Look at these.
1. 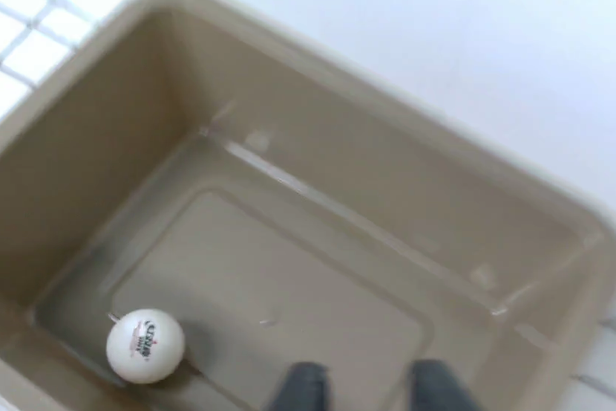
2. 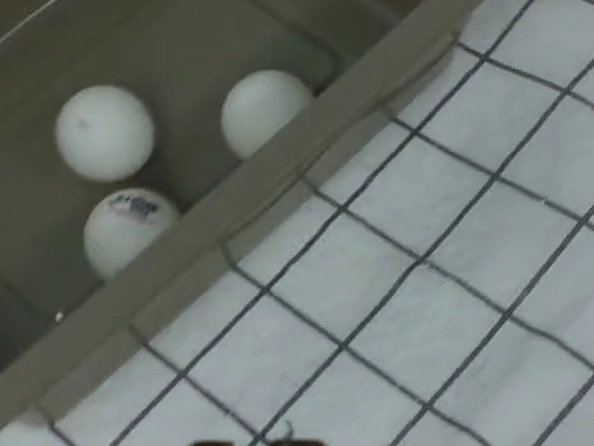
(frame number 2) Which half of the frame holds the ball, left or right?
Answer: left
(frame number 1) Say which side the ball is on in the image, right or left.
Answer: left
